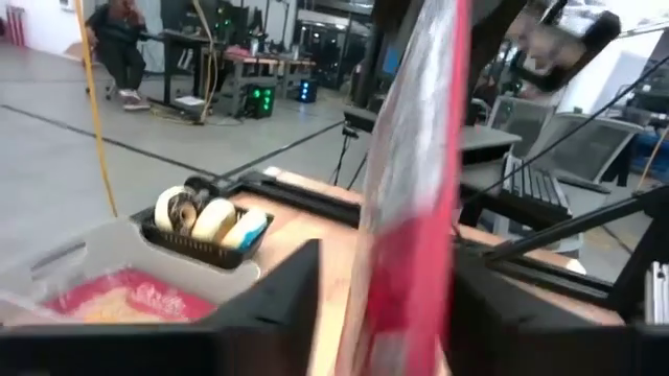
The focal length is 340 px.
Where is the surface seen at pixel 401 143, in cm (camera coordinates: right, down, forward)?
(1.7, -1.3, 8.9)

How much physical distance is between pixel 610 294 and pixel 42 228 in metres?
2.44

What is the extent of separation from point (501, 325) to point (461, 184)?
0.91 meters

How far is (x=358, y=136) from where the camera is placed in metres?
1.29

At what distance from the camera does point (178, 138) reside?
3.65m

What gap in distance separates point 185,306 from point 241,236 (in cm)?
11.7

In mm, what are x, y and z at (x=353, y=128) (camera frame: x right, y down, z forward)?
(61, -234, 1271)

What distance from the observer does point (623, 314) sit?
56.9 cm

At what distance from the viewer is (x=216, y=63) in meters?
4.51

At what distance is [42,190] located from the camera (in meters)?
2.17

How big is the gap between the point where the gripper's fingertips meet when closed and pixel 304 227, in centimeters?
53.0

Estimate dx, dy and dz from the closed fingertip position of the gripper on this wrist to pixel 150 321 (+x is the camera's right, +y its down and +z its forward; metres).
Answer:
(-0.187, 0.103, 0.207)

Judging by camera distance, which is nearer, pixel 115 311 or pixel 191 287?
pixel 115 311

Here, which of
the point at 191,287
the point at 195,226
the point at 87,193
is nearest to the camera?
the point at 191,287

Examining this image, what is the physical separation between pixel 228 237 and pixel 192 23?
4798mm

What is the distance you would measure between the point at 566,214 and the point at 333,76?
5.04 meters

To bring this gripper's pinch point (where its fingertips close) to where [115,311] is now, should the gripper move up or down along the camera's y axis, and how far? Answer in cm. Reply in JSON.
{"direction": "down", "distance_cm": 9.5}

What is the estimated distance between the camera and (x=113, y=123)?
3687 millimetres

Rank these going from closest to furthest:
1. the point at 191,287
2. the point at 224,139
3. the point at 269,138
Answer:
the point at 191,287, the point at 224,139, the point at 269,138

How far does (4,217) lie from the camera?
185.0cm

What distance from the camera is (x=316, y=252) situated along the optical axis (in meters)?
0.10

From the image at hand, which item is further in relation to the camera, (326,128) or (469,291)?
(326,128)

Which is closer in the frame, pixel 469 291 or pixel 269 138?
pixel 469 291

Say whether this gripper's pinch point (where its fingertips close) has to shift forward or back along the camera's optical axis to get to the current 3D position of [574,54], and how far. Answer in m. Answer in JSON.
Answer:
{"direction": "forward", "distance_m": 0.086}

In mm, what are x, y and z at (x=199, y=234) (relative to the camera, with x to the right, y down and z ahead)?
(-178, 55, 433)

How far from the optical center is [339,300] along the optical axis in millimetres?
464

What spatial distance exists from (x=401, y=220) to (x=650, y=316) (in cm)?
66.8
